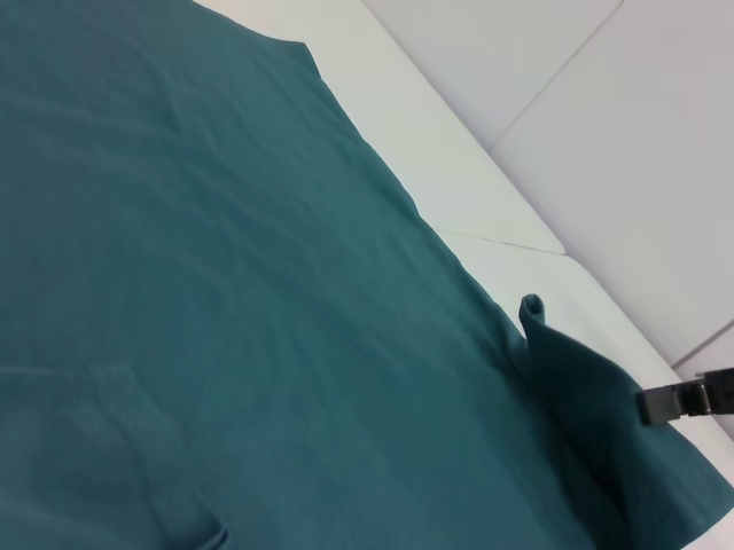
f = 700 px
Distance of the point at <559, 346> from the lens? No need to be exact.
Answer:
48cm.
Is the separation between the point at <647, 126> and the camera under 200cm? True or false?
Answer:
True.
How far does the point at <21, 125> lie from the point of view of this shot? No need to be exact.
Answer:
36cm.
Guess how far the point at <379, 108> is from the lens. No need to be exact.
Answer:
78cm.
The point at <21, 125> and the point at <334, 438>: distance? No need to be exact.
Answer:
23cm.
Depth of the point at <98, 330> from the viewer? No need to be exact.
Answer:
30cm.
